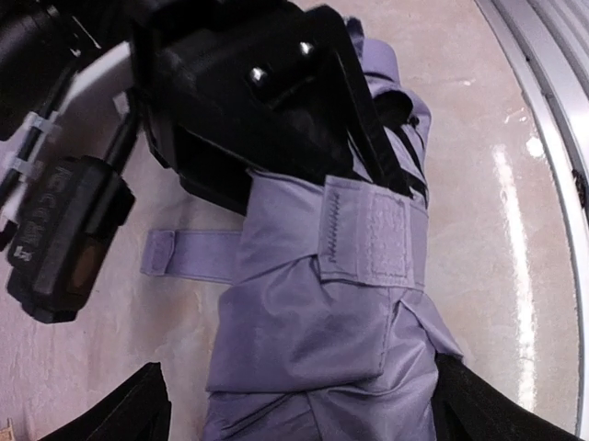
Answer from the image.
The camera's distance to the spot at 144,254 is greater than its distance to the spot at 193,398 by 5.2 cm.
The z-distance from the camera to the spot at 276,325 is 8.1 cm.
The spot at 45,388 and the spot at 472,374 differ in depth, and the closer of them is the spot at 472,374.
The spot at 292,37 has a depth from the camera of 9.0 cm.
